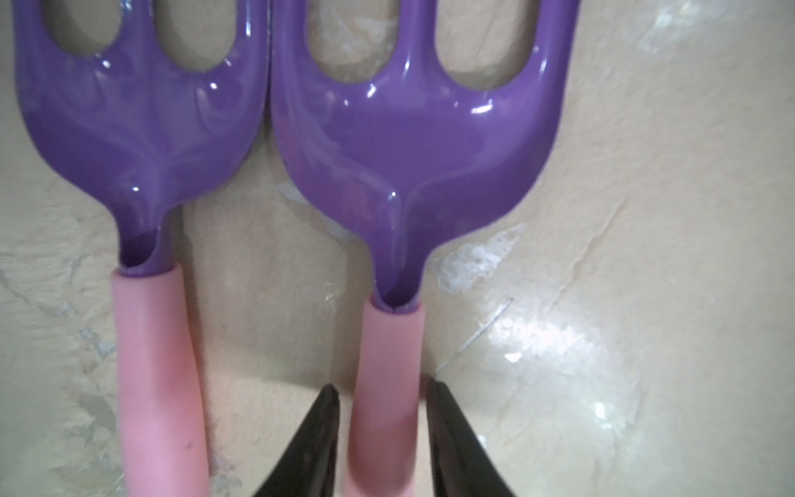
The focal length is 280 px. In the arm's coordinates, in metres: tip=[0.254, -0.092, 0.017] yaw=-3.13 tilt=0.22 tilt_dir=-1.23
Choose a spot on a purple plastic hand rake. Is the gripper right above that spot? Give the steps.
Purple plastic hand rake: pixel (415, 156)
Going straight down, the gripper lands at: (386, 399)
Offset right in the image ≈ 0.009 m
Offset up in the image ≈ 0.074 m
Image right, in the arm's axes = (cos(yaw), sin(yaw)) = (cos(-3.13), sin(-3.13)) = (-1.000, -0.012)
Image up, in the arm's axes = (-sin(yaw), cos(yaw)) = (0.012, -1.000)
Move = offset right · image right + offset up · image up = 0.009 · (-1.000, -0.012) + 0.074 · (0.012, -1.000) = (-0.008, -0.074) m
Target = tip + move = (0.254, -0.092) + (-0.008, -0.074) = (0.246, -0.166) m
Length of the move = √((-0.008)² + (-0.074)²) = 0.074 m
Lined up (within 0.02 m)? 0.074 ≥ 0.02, so no
